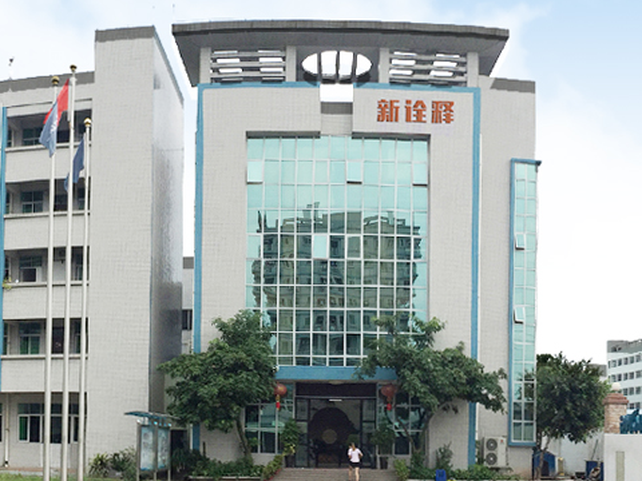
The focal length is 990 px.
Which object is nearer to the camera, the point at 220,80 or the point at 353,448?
the point at 353,448

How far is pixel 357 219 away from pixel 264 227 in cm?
345

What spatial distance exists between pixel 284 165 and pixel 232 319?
618 cm

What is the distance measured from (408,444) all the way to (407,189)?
30.6ft

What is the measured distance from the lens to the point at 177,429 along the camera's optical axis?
123ft

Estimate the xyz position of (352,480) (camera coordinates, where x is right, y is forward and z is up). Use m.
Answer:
(1.04, 33.01, -7.98)

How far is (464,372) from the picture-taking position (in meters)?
34.2

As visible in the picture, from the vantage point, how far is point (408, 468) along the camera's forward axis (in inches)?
1354

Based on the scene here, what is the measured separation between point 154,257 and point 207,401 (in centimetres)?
652

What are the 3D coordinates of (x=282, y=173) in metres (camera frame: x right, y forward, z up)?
(-1.42, 36.72, 2.50)

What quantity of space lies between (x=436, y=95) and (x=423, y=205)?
13.4 ft

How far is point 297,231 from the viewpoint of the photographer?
36.4 metres

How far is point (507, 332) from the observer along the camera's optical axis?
128 ft

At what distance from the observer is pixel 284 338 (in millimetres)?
36005

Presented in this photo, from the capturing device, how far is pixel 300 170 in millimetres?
36771

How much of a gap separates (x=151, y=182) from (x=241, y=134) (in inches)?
148

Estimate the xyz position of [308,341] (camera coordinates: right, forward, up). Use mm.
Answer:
(-466, 36011, -3667)

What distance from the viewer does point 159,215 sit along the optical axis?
125 ft

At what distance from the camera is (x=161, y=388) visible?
37.4m
